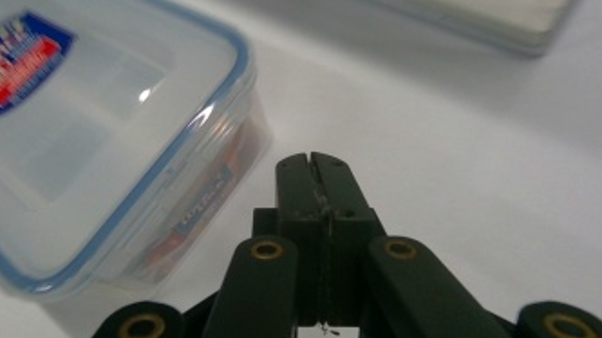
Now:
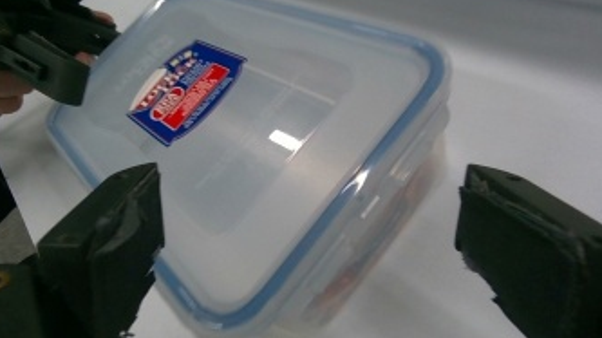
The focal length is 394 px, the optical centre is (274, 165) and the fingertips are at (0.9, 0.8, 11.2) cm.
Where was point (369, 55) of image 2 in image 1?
[190, 41]
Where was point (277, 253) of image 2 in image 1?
[95, 221]
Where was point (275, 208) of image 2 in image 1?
[96, 181]
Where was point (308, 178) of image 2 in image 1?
[126, 153]
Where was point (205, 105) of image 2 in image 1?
[33, 82]
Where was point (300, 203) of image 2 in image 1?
[118, 176]
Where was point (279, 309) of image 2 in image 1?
[95, 269]
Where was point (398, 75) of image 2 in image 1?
[212, 60]
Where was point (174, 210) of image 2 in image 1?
[1, 185]
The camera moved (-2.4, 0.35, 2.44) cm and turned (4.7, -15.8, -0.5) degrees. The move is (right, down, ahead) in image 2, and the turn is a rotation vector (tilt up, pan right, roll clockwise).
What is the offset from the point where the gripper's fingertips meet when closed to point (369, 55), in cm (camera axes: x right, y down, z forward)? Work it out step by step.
Same point in image 1: (190, 41)
Lens distortion: small
With the camera's turn undone = (190, 41) rotated by (-4.7, 15.8, 0.5) degrees = (301, 78)
Shift in x = 301 - 369 = -68 px
Pixels from centre = 301 - 274 = 27 px
Depth = (focal length * move right - pixels from centre * move ahead) / shift = (394 * (-2.4) - 27 * 2.44) / (-68) = (-945.6 - 65.88) / (-68) = -1011.48 / (-68) = 14.9 cm
Right of the camera = (x - centre x) * depth / focal length = (369 - 274) * 14.9 / 394 = 3.6 cm
Down from the camera = (y - centre y) * depth / focal length = (55 - 165) * 14.9 / 394 = -4.2 cm
From the fingertips = (right, down, depth) - fingertips = (3.6, -4.2, 14.9) - (0.9, 0.8, 11.2) = (2.7, -5.0, 3.7) cm
Would the fingertips close on that exact spot? no
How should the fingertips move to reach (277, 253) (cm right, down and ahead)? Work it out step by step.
Same point in image 1: (95, 221)
Lens distortion: small
With the camera's turn undone = (95, 221) rotated by (-4.7, 15.8, 0.5) degrees = (212, 248)
Shift in x = 212 - 277 = -65 px
Pixels from centre = 212 - 274 = -62 px
Depth = (focal length * move right - pixels from centre * move ahead) / shift = (394 * (-2.4) - (-62) * 2.44) / (-65) = (-945.6 - (-151.28)) / (-65) = -794.32 / (-65) = 12.2 cm
Right of the camera = (x - centre x) * depth / focal length = (277 - 274) * 12.2 / 394 = 0.1 cm
Down from the camera = (y - centre y) * depth / focal length = (253 - 165) * 12.2 / 394 = 2.7 cm
From the fingertips = (right, down, depth) - fingertips = (0.1, 2.7, 12.2) - (0.9, 0.8, 11.2) = (-0.8, 1.9, 1.0) cm
Would the fingertips close on that exact spot? no
